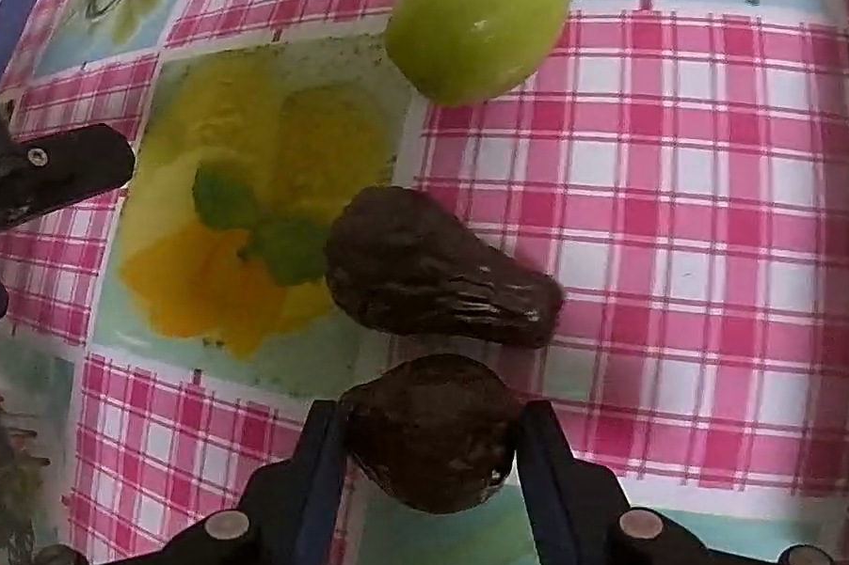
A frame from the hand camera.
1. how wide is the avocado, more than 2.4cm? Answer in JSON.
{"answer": true}
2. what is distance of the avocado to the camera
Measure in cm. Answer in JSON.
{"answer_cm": 10.7}
